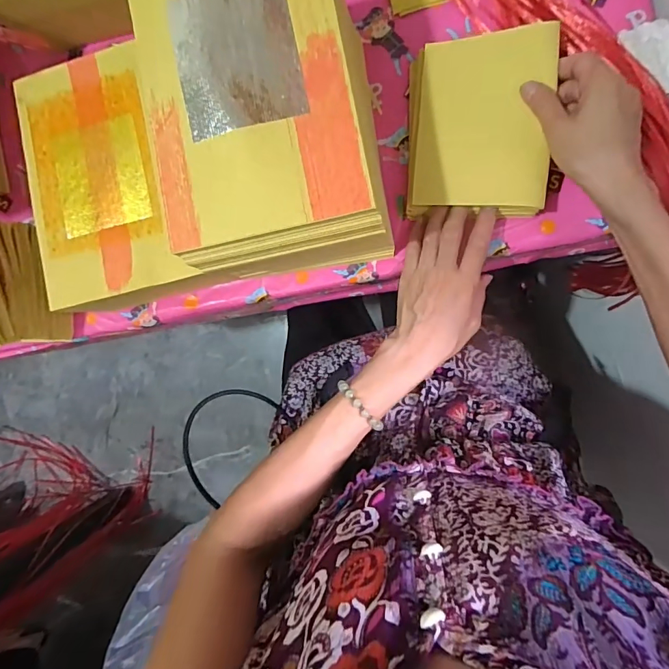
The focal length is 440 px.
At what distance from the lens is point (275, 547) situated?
0.381 metres

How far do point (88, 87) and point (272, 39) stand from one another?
0.723 feet

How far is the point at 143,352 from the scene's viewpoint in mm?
1300

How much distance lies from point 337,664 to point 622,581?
14.4 centimetres

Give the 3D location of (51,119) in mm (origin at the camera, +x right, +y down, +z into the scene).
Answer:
(-272, -208, 407)

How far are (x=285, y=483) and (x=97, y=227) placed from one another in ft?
0.948

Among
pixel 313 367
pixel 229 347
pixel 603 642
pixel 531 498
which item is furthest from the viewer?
pixel 229 347

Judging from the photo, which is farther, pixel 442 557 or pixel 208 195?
pixel 208 195

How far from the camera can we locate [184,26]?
0.294 meters

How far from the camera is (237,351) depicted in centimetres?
129.0

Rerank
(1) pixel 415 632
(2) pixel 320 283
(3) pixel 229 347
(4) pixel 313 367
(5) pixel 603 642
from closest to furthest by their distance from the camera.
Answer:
(5) pixel 603 642 → (1) pixel 415 632 → (2) pixel 320 283 → (4) pixel 313 367 → (3) pixel 229 347

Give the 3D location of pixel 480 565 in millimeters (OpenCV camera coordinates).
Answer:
(82, 127, 255)

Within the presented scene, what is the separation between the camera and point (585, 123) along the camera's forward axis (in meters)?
0.312

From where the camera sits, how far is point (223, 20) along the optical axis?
293 mm

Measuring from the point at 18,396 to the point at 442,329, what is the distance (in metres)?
1.474

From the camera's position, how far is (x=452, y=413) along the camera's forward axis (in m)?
0.471

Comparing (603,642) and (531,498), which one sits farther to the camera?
(531,498)

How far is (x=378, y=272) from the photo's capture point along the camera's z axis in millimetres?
441

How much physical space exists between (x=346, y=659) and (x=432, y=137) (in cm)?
38.6

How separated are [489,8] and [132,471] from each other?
140.2cm

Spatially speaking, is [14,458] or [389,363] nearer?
[389,363]

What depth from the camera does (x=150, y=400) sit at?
1.340 meters

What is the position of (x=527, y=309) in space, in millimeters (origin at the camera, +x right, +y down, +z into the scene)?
(444, -63, 989)
